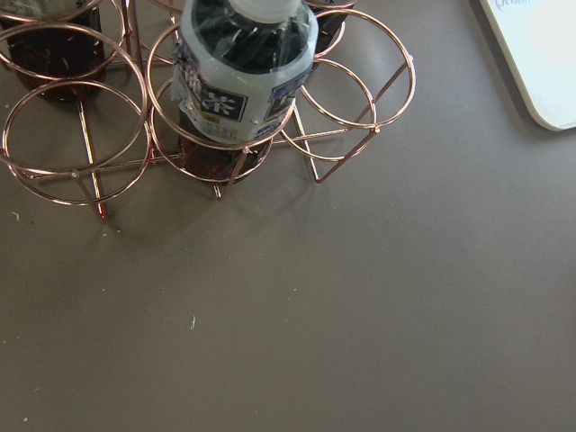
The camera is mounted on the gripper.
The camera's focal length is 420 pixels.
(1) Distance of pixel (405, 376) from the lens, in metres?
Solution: approx. 0.354 m
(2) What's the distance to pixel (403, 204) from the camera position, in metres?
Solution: approx. 0.394 m
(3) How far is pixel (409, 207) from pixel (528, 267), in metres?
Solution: approx. 0.141 m
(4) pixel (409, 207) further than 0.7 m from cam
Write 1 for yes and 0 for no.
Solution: 0
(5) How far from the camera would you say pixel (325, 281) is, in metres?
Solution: approx. 0.354 m
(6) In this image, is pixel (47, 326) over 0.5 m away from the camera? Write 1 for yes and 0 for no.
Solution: 0
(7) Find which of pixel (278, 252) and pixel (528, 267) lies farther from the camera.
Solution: pixel (528, 267)
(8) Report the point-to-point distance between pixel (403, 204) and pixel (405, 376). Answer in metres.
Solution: approx. 0.152 m
